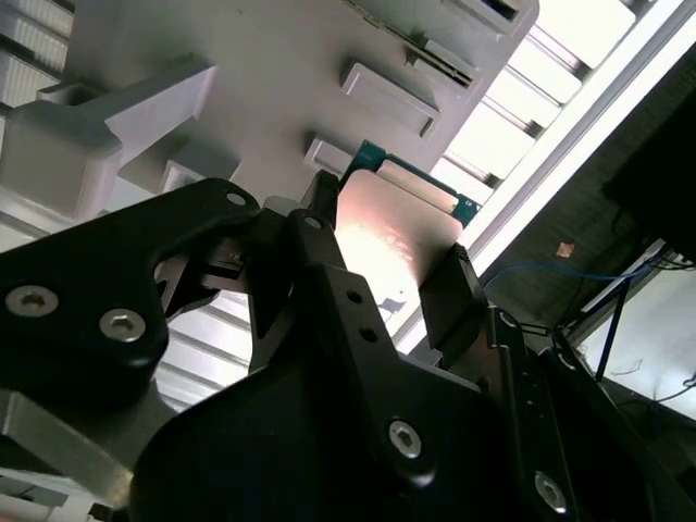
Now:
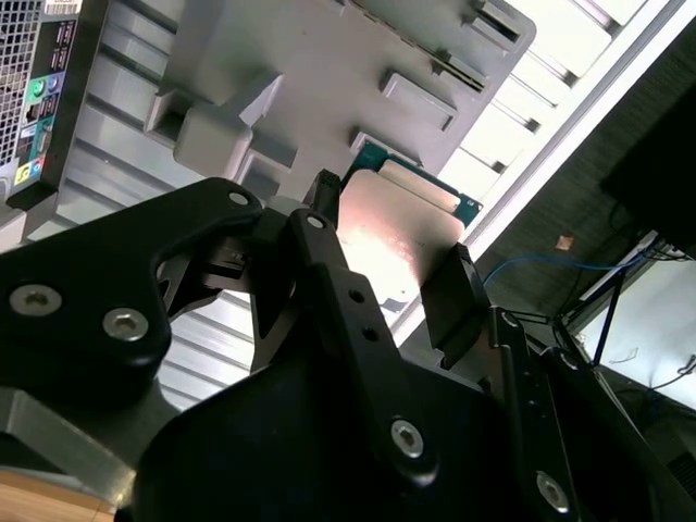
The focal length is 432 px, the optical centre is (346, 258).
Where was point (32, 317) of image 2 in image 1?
on the gripper
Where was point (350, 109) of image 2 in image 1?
[304, 110]
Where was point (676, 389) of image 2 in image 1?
[683, 402]
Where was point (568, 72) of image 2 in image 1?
[579, 62]
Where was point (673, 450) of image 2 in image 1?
[679, 463]
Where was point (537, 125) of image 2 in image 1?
[540, 129]
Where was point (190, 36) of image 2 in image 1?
[93, 15]
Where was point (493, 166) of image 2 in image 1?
[485, 181]
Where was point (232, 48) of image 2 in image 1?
[148, 31]
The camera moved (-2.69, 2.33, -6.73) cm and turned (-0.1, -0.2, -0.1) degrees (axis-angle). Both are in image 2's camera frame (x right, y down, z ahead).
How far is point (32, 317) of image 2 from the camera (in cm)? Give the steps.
Same point in image 1: it moves with the camera, so can't triangulate
Estimated depth ≈ 5.9 cm
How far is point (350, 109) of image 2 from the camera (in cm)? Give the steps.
Same point in image 1: (304, 110)
Lens distortion: small
Corrected for the turn = (304, 110) rotated by (0.1, 0.2, 0.1) degrees = (306, 109)
Parallax in x = 306 − 350 = -44 px
Pixels from centre = 306 − 346 = -40 px
Depth = (focal length × move right − pixels from centre × move ahead) ÷ parallax = (432 × (-2.69) − (-40) × (-6.73)) ÷ (-44) = (-1162.08 − 269.2) ÷ (-44) = -1431.28 ÷ (-44) = 32.5 cm
